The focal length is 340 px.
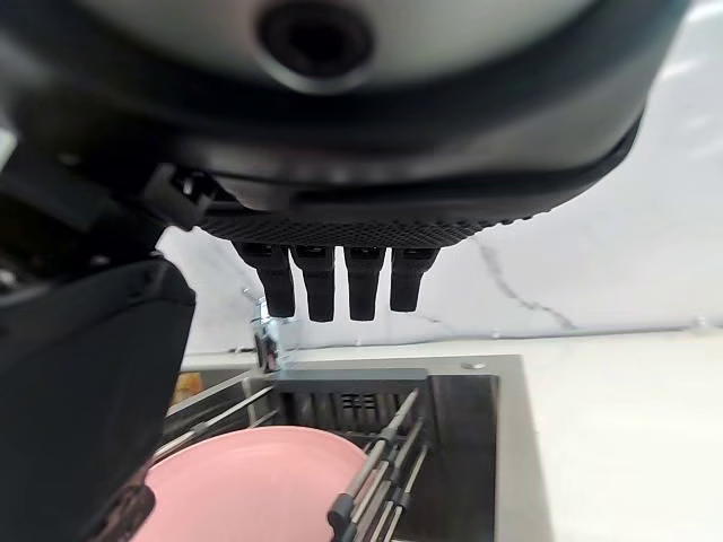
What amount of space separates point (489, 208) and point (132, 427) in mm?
76

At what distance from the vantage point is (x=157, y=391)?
67 millimetres

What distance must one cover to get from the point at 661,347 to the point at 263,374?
18.93 inches

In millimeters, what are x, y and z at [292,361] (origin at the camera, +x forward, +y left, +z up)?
(500, 99, -115)

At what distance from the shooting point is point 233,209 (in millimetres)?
75

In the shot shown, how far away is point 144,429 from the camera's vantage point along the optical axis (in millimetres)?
65

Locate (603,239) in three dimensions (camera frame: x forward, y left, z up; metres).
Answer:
(0.407, -0.293, 0.053)

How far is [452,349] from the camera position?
0.481m

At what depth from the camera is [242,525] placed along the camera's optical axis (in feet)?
0.789

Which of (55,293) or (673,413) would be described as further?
(673,413)

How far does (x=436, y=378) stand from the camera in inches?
14.32

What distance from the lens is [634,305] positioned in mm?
405

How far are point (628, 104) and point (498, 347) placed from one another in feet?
1.461

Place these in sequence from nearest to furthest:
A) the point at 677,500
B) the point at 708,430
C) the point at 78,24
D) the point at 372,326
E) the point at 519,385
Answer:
the point at 78,24
the point at 677,500
the point at 708,430
the point at 519,385
the point at 372,326

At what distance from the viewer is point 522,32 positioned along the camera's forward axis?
3.8 cm

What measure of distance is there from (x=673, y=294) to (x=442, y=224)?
0.468 m

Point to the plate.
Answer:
(254, 486)

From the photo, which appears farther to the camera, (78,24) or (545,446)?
(545,446)
